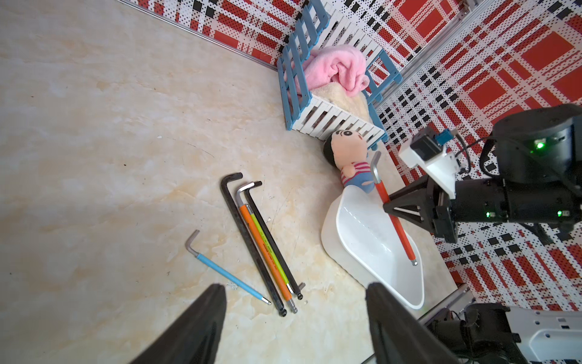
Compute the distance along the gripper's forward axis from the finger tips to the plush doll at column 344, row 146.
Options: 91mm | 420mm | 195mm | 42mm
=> 420mm
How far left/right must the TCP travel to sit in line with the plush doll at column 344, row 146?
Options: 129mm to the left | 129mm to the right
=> 129mm to the right
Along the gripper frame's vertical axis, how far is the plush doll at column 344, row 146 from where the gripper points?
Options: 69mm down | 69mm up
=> 69mm down
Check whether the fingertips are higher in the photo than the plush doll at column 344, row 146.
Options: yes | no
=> no
